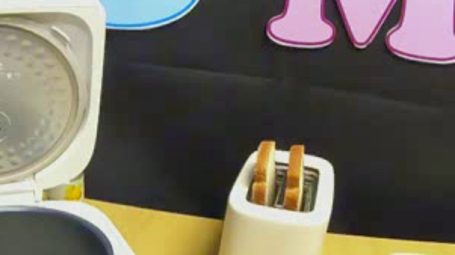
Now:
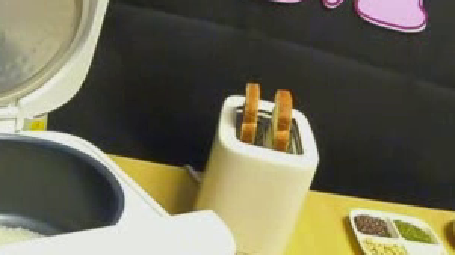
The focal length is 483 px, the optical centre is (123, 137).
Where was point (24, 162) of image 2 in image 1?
[34, 231]
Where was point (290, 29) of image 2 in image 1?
[324, 74]
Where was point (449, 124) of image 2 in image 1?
out of view
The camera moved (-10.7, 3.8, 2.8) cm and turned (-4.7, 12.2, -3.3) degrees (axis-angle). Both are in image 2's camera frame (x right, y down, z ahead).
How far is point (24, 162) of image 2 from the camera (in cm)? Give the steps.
Same point in image 1: (34, 231)
Lens distortion: too large to triangulate
Estimated depth ≈ 45.7 cm
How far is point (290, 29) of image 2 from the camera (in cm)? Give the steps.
Same point in image 1: (324, 74)
Lens distortion: too large to triangulate
Estimated depth ≈ 76.1 cm
